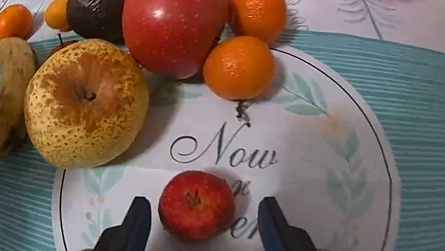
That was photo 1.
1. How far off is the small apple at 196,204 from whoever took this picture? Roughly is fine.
Along the camera's viewing axis, the small apple at 196,204 is 4 in out.
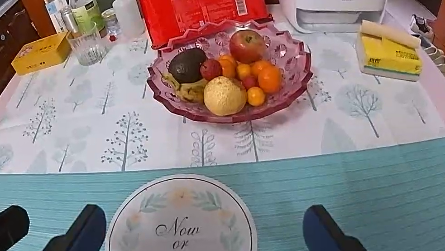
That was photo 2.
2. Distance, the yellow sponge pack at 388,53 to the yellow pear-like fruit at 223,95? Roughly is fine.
The vector from the yellow sponge pack at 388,53 to the yellow pear-like fruit at 223,95 has a length of 14 in.
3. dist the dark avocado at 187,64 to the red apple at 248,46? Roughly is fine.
Measured point to point, the dark avocado at 187,64 and the red apple at 248,46 are 4 in apart.
